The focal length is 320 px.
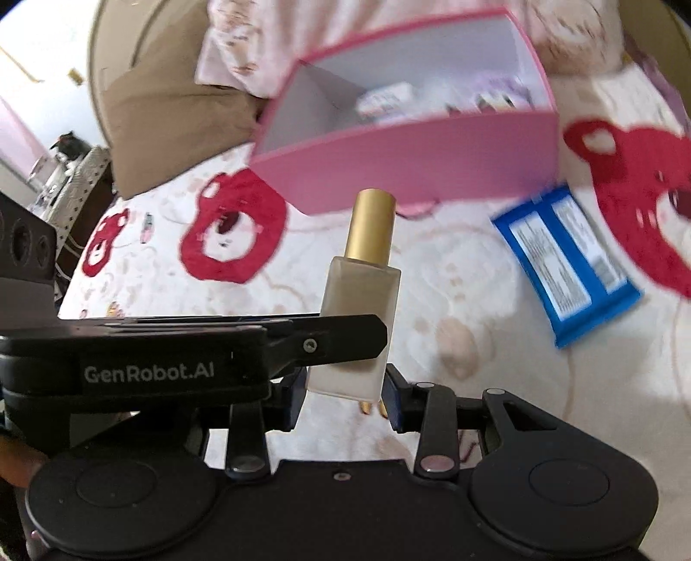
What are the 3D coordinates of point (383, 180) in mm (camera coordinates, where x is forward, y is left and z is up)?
(258, -36, 97)

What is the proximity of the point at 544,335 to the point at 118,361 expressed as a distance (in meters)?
0.22

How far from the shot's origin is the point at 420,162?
22.5 cm

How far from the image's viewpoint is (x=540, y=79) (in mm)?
154

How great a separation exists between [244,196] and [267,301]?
0.19 meters

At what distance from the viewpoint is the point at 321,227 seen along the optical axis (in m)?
0.33

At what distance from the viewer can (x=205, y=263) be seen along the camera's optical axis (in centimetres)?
39.8

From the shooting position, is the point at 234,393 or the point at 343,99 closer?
the point at 234,393

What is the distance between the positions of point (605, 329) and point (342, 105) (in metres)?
0.40

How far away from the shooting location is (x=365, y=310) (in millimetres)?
126

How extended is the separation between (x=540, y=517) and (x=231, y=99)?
570 mm

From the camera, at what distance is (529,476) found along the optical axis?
47 mm

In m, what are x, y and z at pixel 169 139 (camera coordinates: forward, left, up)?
(0.512, 0.341, 0.309)

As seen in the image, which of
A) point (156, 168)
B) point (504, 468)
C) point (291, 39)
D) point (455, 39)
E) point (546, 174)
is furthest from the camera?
point (156, 168)

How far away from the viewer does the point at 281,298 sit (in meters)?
0.31

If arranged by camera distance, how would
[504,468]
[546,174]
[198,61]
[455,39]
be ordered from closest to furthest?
[504,468], [546,174], [455,39], [198,61]

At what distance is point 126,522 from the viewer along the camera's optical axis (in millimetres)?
34

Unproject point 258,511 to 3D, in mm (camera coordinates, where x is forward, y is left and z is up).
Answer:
(44, 14, -37)

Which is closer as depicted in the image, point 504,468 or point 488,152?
point 504,468

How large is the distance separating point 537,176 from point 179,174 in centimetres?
63.5

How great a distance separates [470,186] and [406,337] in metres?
0.13

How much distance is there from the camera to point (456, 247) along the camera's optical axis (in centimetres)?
24.2
